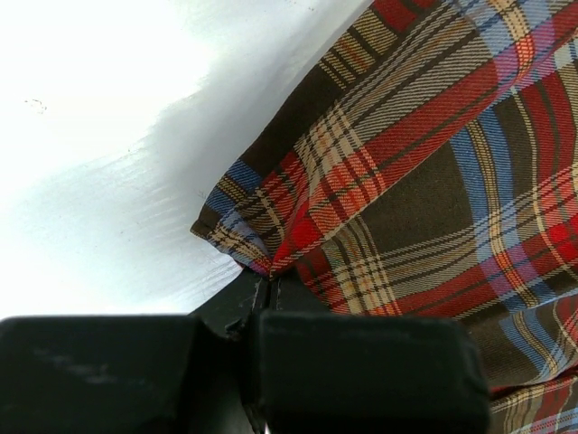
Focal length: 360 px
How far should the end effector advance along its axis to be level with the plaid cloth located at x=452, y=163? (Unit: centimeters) Approximately 2.5 centimeters
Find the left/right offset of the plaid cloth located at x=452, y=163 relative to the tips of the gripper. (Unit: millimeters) Right 71 millimeters
